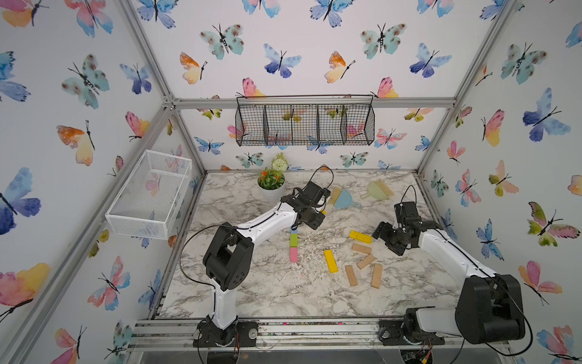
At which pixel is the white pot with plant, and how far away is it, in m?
(271, 180), 0.972 m
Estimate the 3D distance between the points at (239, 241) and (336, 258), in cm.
53.7
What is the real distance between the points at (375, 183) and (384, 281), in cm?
49.7
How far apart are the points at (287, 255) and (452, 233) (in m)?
0.74
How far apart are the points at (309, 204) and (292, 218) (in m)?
0.10
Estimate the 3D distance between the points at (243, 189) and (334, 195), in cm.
45.8
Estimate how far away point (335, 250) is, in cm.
95.0
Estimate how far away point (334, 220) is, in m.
1.04
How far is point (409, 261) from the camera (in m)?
0.92
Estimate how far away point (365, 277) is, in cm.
87.6
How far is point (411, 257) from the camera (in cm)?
92.9
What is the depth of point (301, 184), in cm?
118.2
